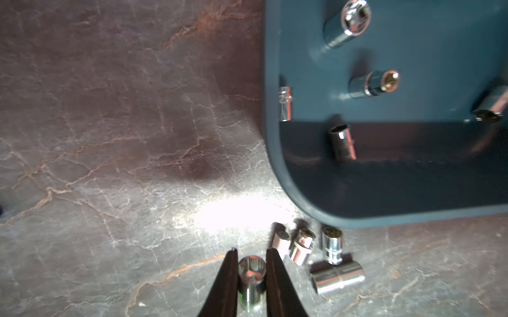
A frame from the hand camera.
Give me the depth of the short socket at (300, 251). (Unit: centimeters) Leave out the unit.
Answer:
15
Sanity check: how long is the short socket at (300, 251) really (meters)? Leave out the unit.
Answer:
0.03
